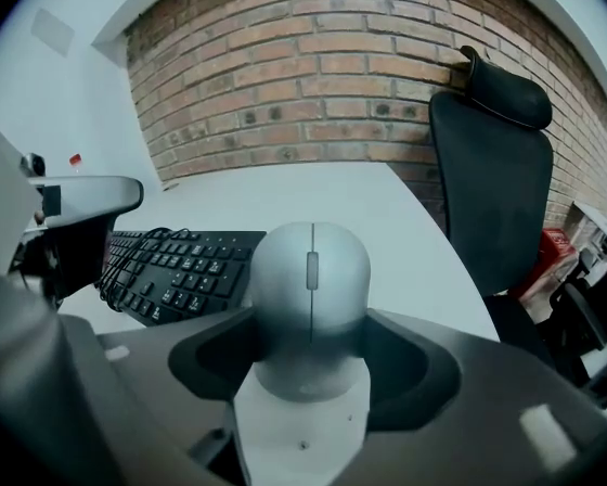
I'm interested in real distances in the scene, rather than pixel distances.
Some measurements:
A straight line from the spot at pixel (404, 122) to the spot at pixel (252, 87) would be 42.6cm long.
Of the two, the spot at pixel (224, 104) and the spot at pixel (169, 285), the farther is the spot at pixel (224, 104).
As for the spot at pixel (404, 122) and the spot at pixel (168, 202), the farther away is the spot at pixel (168, 202).
